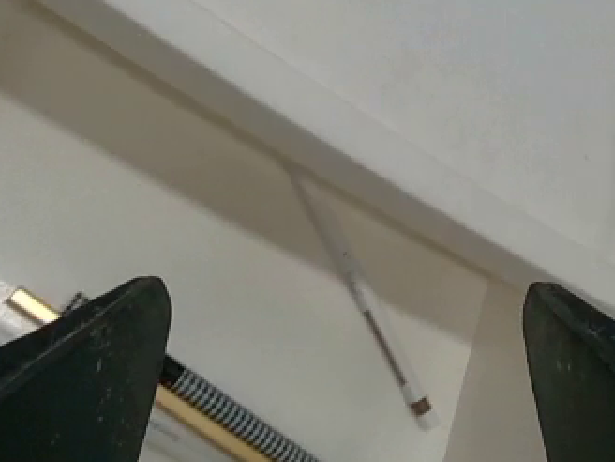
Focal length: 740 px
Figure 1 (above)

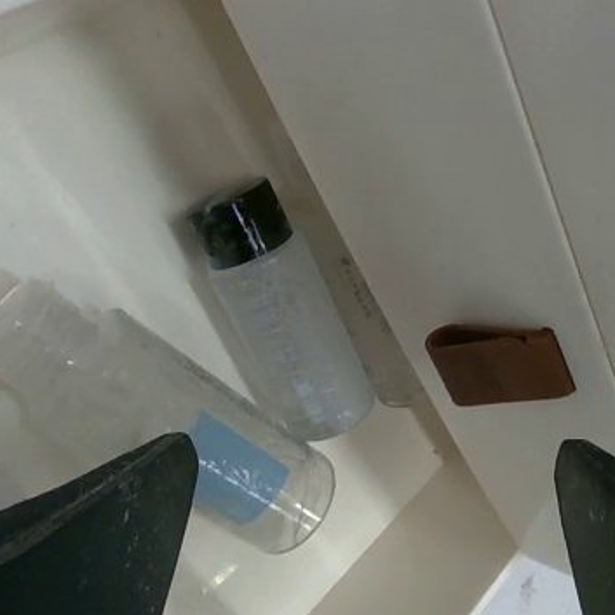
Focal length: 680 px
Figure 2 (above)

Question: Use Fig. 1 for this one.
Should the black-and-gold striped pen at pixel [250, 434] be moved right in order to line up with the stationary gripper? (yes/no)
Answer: Yes.

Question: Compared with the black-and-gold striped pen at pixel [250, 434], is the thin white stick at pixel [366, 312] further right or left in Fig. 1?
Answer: right

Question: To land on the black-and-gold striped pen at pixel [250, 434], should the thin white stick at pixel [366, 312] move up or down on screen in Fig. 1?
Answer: down

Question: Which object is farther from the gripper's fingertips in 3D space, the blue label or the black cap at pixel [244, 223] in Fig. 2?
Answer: black cap

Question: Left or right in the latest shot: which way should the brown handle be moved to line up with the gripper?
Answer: left

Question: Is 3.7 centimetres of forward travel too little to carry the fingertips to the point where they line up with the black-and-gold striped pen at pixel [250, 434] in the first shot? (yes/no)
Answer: No.

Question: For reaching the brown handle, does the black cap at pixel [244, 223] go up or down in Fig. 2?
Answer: down

